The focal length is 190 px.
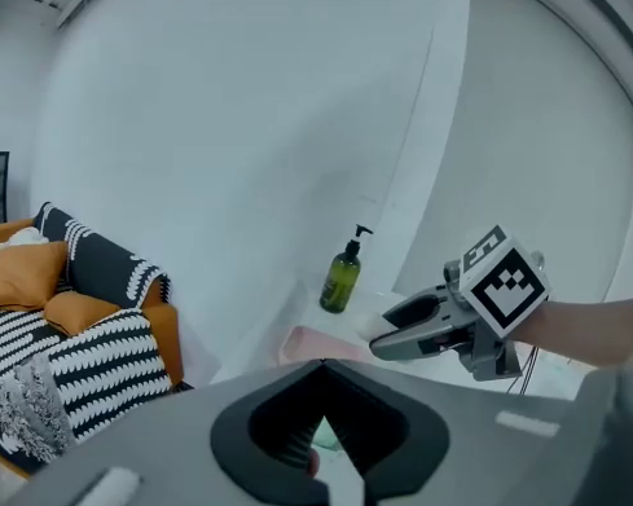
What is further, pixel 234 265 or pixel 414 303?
pixel 234 265

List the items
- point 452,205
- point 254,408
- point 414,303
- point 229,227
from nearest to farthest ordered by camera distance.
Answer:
point 254,408 < point 414,303 < point 229,227 < point 452,205

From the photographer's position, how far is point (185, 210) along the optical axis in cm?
49.4

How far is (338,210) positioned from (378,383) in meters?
0.40

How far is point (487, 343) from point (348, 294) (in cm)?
27.3

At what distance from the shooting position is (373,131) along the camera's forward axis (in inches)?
15.15

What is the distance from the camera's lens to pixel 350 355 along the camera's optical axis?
0.27m

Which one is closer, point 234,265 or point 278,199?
point 278,199

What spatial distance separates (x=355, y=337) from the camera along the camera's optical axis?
1.101 feet

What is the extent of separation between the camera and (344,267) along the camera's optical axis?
37.0cm

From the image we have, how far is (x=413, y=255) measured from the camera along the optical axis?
579 millimetres

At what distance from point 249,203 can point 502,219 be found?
79.8 centimetres

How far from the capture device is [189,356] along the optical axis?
24.23 inches

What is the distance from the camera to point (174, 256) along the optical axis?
0.53 m

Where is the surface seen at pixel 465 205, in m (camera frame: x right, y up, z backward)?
(0.470, 0.160, -0.522)

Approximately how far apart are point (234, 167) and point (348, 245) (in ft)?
1.11

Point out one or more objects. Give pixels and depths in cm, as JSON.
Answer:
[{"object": "green bottle", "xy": [342, 273], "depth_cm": 37.2}, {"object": "wall", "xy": [237, 133], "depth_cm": 43.2}]

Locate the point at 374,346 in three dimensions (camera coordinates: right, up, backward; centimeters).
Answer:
(6.6, -10.6, -20.1)
